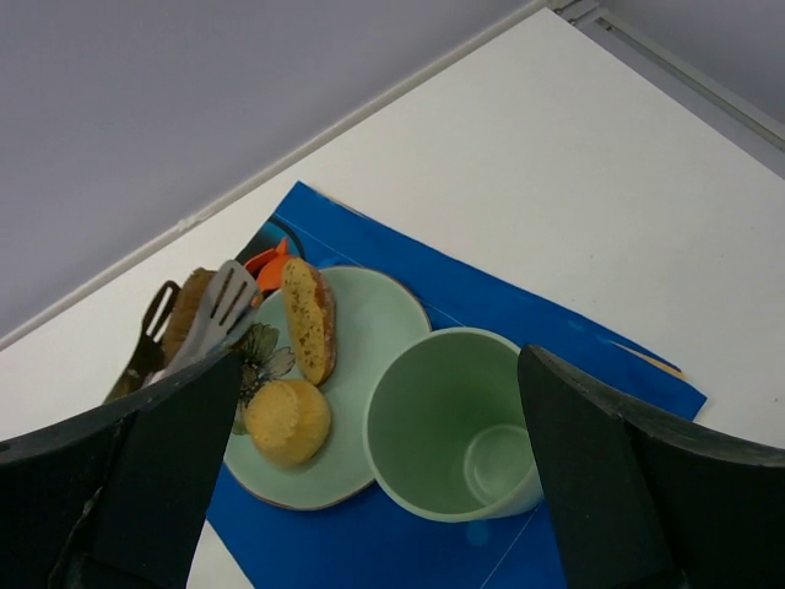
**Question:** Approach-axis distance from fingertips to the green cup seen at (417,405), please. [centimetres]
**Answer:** 4 centimetres

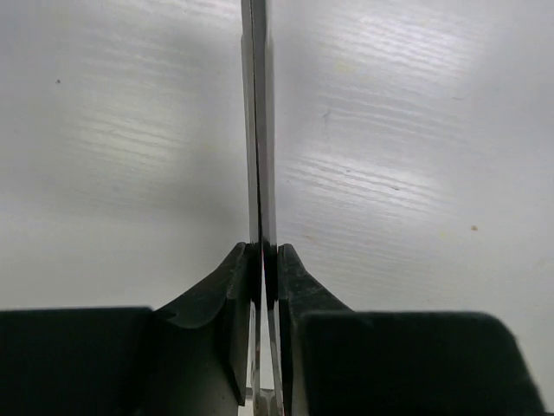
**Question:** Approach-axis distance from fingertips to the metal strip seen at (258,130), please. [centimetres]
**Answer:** 5 centimetres

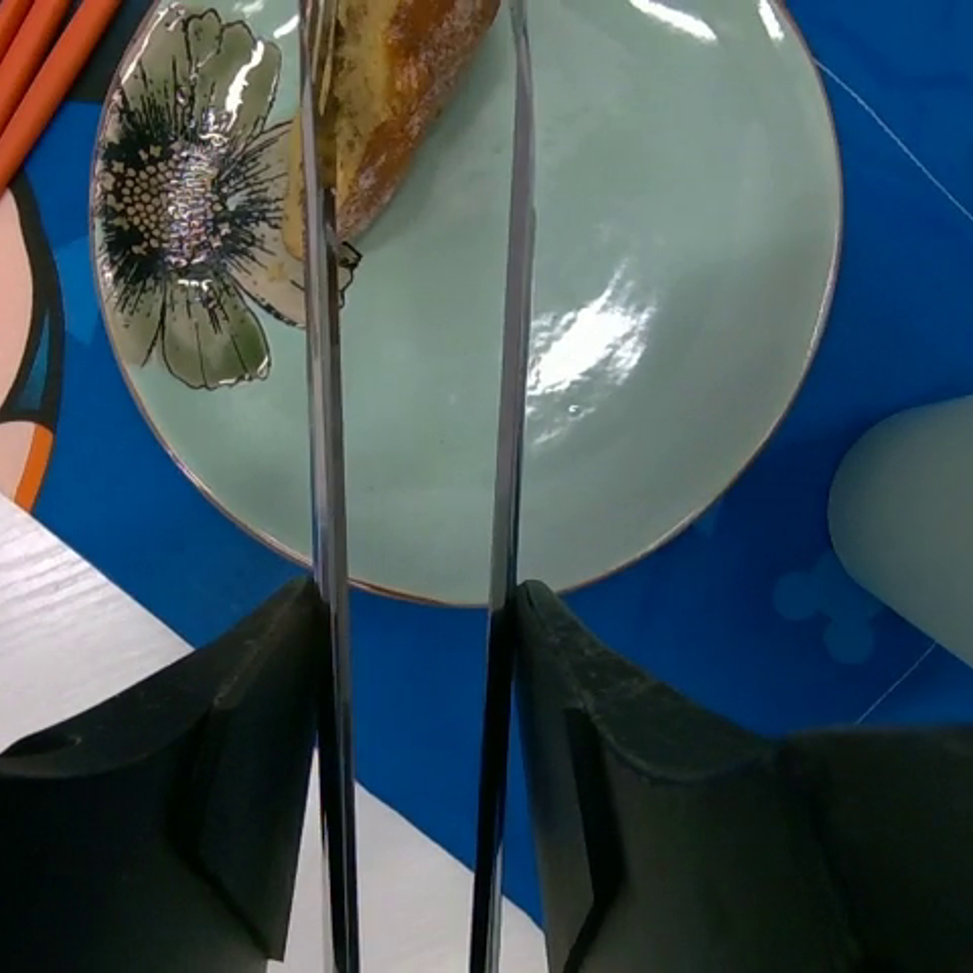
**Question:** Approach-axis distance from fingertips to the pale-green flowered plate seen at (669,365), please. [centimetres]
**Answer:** 8 centimetres

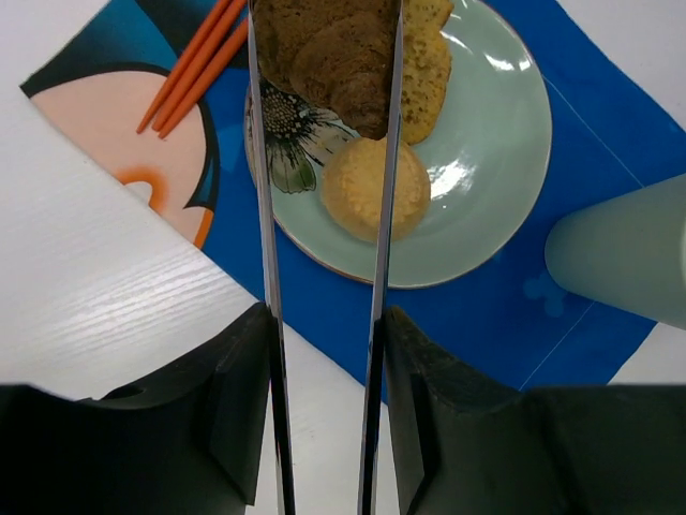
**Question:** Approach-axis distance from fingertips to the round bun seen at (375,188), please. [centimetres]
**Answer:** 10 centimetres

